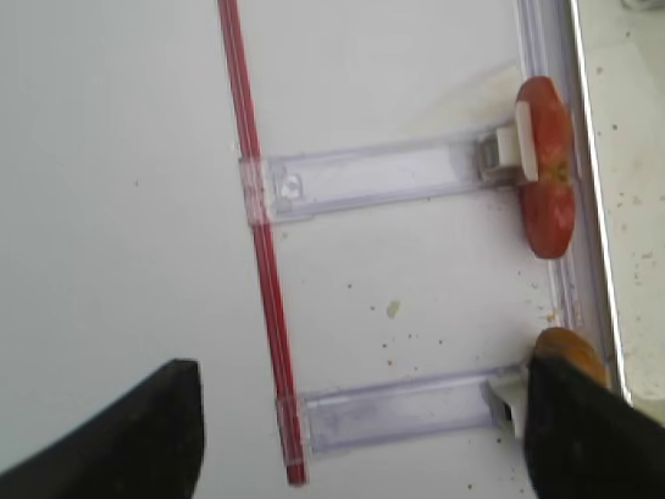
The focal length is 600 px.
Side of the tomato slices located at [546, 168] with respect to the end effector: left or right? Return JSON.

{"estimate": "right"}

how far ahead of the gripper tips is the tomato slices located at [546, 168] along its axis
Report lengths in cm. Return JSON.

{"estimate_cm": 18.5}

